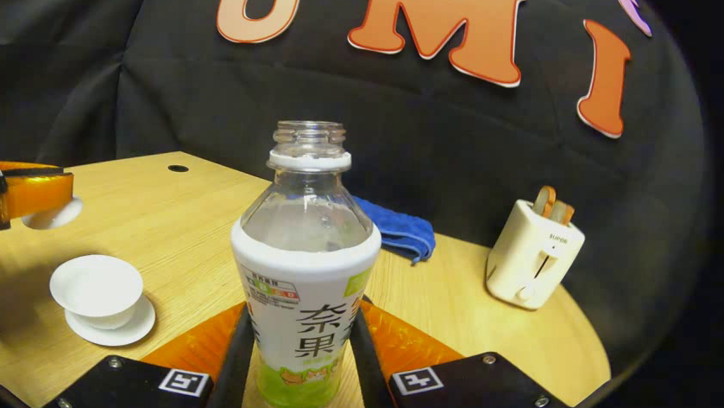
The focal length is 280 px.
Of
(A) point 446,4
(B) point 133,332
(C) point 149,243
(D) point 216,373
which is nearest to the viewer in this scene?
(D) point 216,373

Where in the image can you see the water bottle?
(305, 282)

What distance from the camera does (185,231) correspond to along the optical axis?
36.0 cm

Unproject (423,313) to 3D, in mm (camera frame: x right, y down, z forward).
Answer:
(92, 170, 351)

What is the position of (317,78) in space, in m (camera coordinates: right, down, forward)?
(-0.080, -0.295, 0.514)

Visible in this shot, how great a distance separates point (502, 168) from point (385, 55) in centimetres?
35.3

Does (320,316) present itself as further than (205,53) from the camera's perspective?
No

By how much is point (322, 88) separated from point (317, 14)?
0.195 metres

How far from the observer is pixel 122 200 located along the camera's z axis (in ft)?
1.188

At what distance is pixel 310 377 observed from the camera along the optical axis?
106mm

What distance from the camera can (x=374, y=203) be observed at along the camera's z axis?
619 mm

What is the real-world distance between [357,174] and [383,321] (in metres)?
0.506

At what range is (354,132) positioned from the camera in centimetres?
55.7

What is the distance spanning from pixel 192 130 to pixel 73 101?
1.410 feet

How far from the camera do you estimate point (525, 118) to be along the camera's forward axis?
47.2 centimetres

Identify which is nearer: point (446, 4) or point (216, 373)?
point (216, 373)

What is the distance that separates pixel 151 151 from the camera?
2.155 ft

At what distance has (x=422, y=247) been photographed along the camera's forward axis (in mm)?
488
